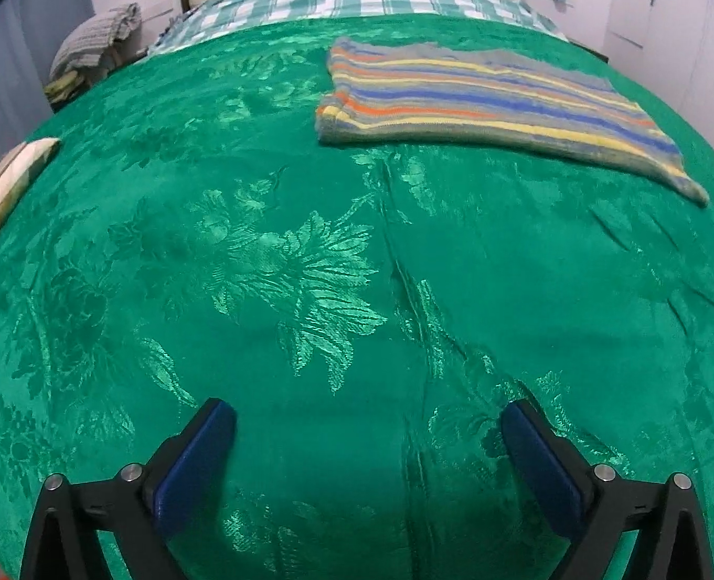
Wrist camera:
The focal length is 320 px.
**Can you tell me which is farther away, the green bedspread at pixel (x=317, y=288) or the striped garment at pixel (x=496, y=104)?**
The striped garment

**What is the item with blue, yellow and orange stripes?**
It looks like a piece of folded striped fabric, perhaps a knitted garment.

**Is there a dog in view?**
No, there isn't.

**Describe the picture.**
Two gripper fingers reach over a shiny green cover with a leaf pattern, with a striped cloth lying near the far end.

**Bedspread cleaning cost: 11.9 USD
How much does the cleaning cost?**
11.9 USD

